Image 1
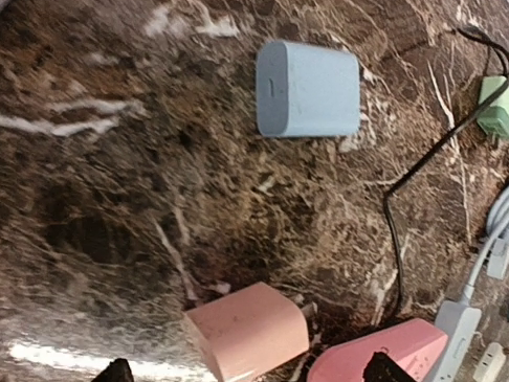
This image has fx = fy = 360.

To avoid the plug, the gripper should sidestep left.
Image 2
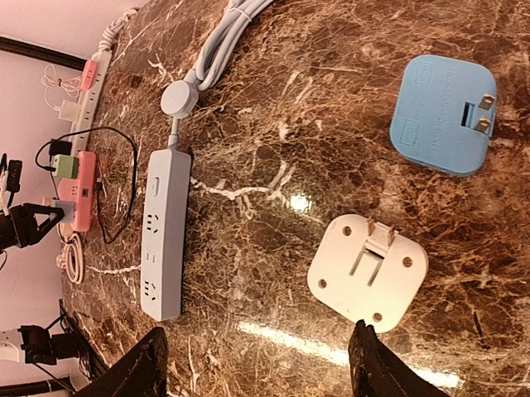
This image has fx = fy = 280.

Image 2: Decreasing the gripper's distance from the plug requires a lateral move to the right.
